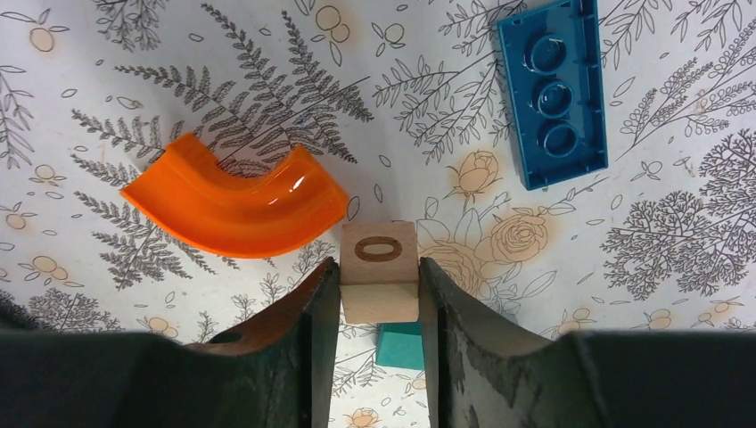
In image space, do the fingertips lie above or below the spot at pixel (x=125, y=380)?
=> above
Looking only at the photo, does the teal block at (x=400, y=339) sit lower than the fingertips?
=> yes
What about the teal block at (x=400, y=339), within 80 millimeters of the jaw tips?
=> yes
